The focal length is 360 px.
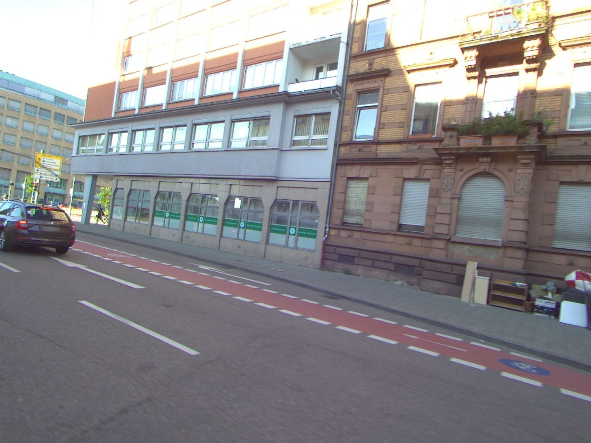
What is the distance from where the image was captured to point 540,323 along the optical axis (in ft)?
31.5

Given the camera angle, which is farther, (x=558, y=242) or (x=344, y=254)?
(x=344, y=254)

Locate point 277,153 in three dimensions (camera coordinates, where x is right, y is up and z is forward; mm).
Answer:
(-897, 3279, 18376)

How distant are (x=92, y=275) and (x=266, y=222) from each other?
1054cm

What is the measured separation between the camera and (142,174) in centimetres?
2522

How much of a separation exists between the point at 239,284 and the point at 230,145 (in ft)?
38.0

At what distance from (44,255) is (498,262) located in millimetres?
14303

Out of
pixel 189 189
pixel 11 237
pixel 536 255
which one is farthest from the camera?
pixel 189 189

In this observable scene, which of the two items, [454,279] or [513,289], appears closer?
[513,289]

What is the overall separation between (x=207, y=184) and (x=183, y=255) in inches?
228

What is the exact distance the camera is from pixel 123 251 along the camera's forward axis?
15.7 m

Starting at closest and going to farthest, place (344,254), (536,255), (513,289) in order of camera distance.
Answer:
(513,289)
(536,255)
(344,254)

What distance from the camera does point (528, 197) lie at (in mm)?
11385

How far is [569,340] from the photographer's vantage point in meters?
8.04

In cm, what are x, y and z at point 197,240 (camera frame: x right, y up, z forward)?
(-588, -113, 2189)

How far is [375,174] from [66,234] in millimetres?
11571

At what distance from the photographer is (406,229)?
15.4 m

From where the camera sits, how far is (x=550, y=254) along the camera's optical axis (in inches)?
465

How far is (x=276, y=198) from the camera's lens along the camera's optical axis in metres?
18.7

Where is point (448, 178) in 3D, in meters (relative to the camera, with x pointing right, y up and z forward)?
(5.37, 1.46, 12.84)

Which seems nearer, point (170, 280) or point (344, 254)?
point (170, 280)

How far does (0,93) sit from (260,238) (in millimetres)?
86043

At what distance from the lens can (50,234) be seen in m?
10.7
